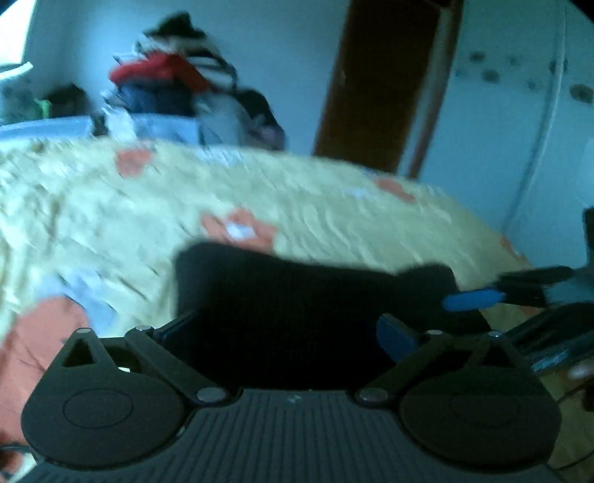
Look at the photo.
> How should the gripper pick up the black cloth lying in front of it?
Pinch a raised fold and lift gently.
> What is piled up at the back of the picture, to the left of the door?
It is a stack of clothes or other fabric items.
> Out of the point at column 376, row 158 and the point at column 315, row 48, which is closer in? Answer in a sentence.
When the point at column 376, row 158 and the point at column 315, row 48 are compared by distance to the camera, the closer is the point at column 315, row 48.
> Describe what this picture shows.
A black gripper is close to a crumpled black cloth on a pale yellow patterned bedspread, with a pile of clothes, a brown door and light blue walls behind.
> Out of the brown door at column 375, row 81 and the yellow bedspread at column 334, row 207, which is closer in? Answer in a sentence.
Comparing the brown door at column 375, row 81 and the yellow bedspread at column 334, row 207, the smaller distance from the camera belongs to the yellow bedspread.
> If I'm looking through this camera, how far away is the point at column 470, row 213? Answer in a sentence.
The point at column 470, row 213 appears at a camera distance of 60 cm.
